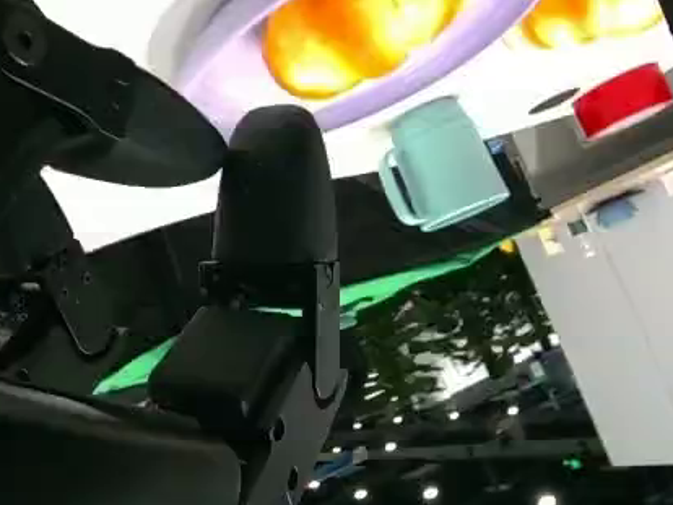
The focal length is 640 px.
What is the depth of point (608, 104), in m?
0.708
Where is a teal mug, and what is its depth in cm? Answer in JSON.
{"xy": [449, 182], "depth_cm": 52.0}
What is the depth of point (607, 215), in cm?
226.6
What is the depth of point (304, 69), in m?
0.266
